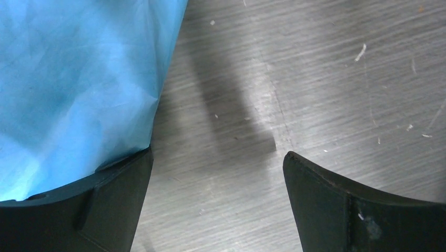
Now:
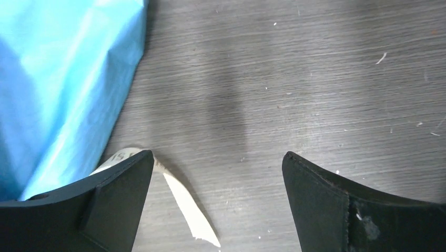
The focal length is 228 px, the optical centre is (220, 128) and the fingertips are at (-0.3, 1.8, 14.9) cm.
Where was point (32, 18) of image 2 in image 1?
out of view
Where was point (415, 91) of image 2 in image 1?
[403, 89]
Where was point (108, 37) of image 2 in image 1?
out of view
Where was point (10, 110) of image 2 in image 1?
out of view
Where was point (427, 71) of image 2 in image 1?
[415, 62]
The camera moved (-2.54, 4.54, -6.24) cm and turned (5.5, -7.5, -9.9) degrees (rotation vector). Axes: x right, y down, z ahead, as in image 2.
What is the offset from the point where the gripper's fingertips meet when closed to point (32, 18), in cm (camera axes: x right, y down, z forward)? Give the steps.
Same point in image 1: out of view, so can't triangulate
Depth ≈ 15.6 cm
Right of the camera ≈ -13.0 cm
Down from the camera ≈ -7.6 cm
Offset = (right, down, depth) - fingertips = (-13.0, -7.6, 15.6) - (-0.3, 1.8, 14.9) = (-12.7, -9.4, 0.7) cm
Between the fingers? no
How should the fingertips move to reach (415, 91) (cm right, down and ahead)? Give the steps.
Same point in image 1: (403, 89)
Lens distortion: small
Corrected for the turn = (403, 89) rotated by (-5.5, 7.5, 9.9) degrees = (460, 146)
Parallax in y = 146 - 91 = 55 px
Pixels from centre = 146 - 128 = 18 px
Depth = (focal length × move down - pixels from centre × move ahead) / parallax = (228 × 4.54 - 18 × (-6.24)) / 55 = (1035.12 - (-112.32)) / 55 = 1147.44 / 55 = 20.9 cm
Right of the camera ≈ 18.1 cm
Down from the camera ≈ -3.5 cm
Offset = (right, down, depth) - fingertips = (18.1, -3.5, 20.9) - (-0.3, 1.8, 14.9) = (18.4, -5.3, 6.0) cm
Between the fingers? no
